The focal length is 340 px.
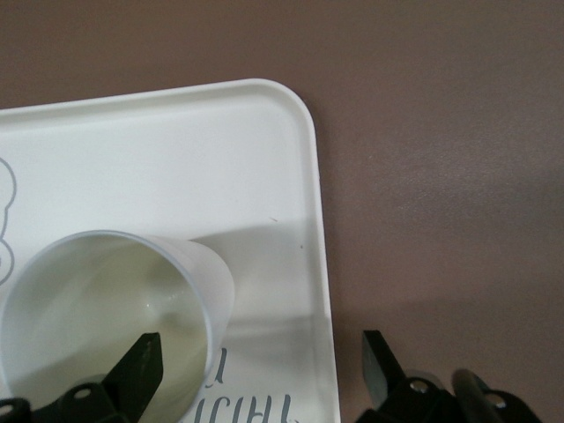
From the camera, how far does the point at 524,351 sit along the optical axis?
0.18 meters

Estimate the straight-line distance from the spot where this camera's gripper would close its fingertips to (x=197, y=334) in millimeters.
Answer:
49

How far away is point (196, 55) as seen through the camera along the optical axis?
0.656 ft

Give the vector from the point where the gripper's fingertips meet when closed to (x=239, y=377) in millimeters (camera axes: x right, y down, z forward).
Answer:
(-15, 34, 30)

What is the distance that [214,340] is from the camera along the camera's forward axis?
5.04 inches

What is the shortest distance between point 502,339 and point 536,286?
0.03m

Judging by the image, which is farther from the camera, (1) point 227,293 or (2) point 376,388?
(1) point 227,293

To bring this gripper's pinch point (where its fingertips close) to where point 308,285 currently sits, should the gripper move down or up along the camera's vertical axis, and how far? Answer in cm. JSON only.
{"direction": "up", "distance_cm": 1.9}

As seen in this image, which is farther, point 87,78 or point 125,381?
point 87,78

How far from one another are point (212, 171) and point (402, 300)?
0.13 metres

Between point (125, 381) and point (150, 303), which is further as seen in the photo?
point (150, 303)

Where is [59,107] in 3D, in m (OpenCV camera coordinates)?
(-0.129, -0.061, 0.194)

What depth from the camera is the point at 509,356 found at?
0.608 feet

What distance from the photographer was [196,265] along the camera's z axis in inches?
5.66

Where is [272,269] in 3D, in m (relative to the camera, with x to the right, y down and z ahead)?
(-0.006, 0.032, 0.193)

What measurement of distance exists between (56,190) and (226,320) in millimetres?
130

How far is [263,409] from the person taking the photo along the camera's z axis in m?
0.19

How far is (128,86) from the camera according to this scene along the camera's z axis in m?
0.20

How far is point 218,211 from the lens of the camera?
19.5 centimetres

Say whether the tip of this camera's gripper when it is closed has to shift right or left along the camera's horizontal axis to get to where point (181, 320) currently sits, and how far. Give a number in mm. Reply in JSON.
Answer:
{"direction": "left", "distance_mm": 48}

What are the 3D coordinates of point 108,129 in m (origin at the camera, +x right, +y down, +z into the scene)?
(-0.104, -0.050, 0.201)

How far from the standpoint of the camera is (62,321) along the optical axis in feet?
0.46

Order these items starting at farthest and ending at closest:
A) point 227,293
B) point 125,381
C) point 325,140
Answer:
point 325,140 → point 227,293 → point 125,381

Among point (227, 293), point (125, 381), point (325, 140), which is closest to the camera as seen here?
point (125, 381)

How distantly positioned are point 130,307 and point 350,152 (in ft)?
0.49

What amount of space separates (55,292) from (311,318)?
0.404 ft

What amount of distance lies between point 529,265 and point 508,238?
0.02 meters
